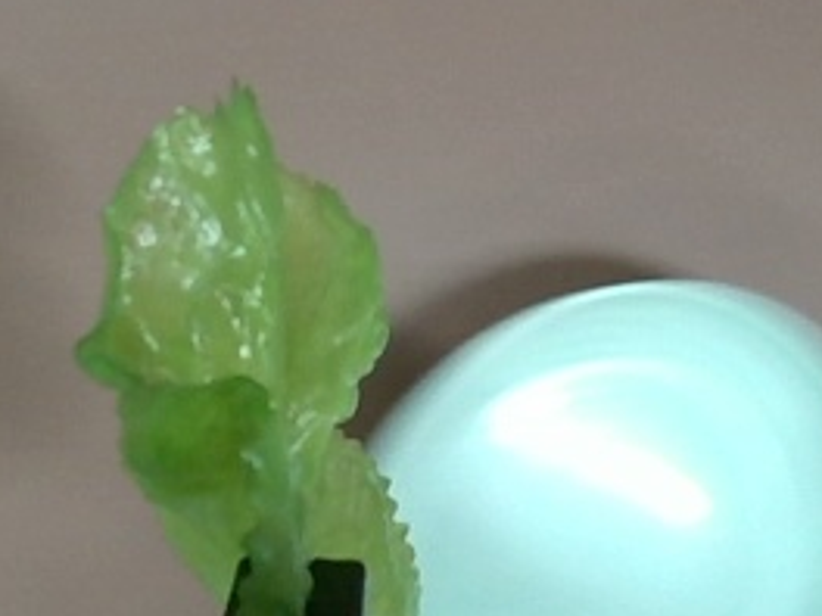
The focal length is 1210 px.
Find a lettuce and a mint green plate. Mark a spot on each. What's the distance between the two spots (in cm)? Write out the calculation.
Lettuce: at (244, 346), depth ≈ 15.1 cm
Mint green plate: at (661, 549), depth ≈ 39.5 cm
Gap across the image ≈ 14.4 cm
Depth gap = 39.5 - 15.1 = 24.4 cm
Distance = √(gap across the image² + depth gap²) = √(14.4² + 24.4²) = 28.3 cm
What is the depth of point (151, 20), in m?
0.340
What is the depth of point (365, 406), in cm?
36.8
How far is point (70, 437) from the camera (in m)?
0.343
